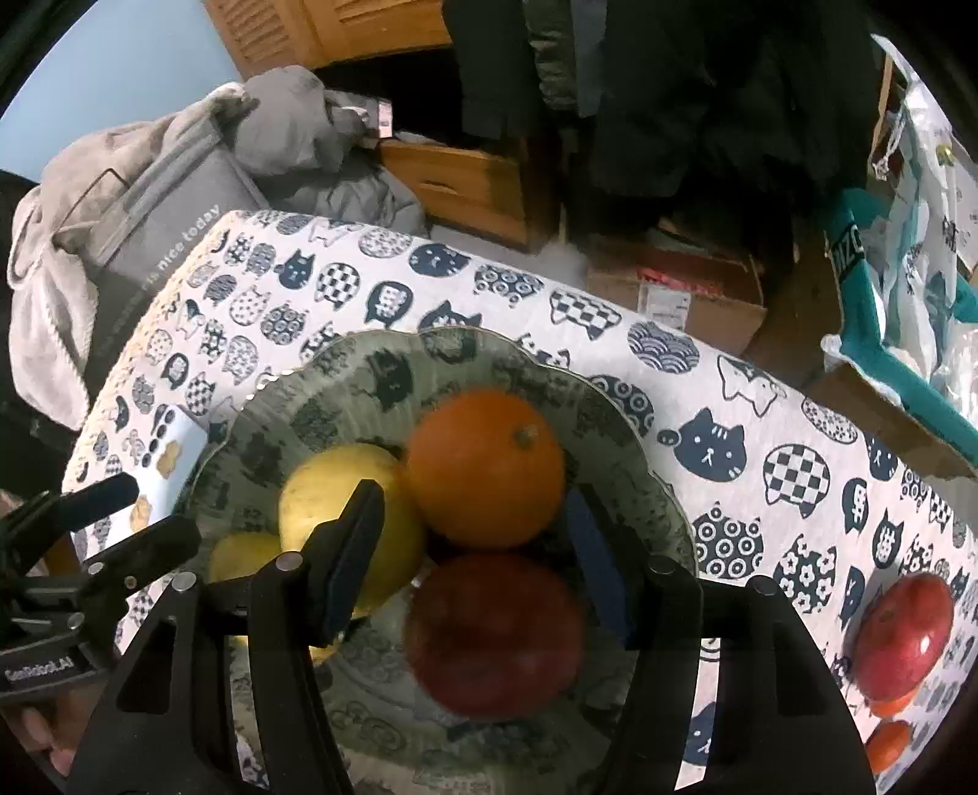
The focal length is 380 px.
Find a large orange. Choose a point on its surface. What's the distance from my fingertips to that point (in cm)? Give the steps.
Where the fingertips would meet: at (475, 499), depth ≈ 12.9 cm
Large orange: at (483, 459), depth ≈ 12.8 cm
Ahead = object depth - fingertip depth = 12.8 - 12.9 = -0.1 cm
Right of the fingertips ≈ 0.3 cm
Down from the fingertips ≈ -1.5 cm
Total distance = √(ahead² + right² + down²) = √((-0.1)² + 0.3² + (-1.5)²) = 1.5 cm
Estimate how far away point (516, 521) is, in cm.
13.2
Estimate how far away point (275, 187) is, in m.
0.522
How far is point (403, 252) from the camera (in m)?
0.239
